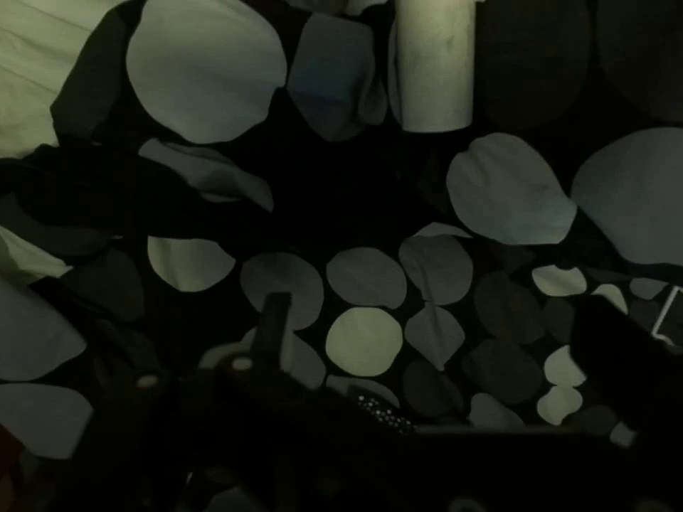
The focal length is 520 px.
Comparing point (63, 328) and point (660, 328), the more distant object is point (660, 328).
From the viewpoint, point (681, 256) is farther than point (625, 63) by approximately six centimetres.
The segment joining point (63, 328) and point (625, 63) has a length of fifty centimetres.
Of the pair point (219, 46) and point (506, 319), the one farther out is point (506, 319).
The straight-line distance between point (219, 46) and point (681, 256) is thirty-eight centimetres.
The camera sees point (22, 434) at a depth of forty-nine centimetres.
The actual distance between point (660, 328) and point (22, 434) is close to sixty-seven centimetres.
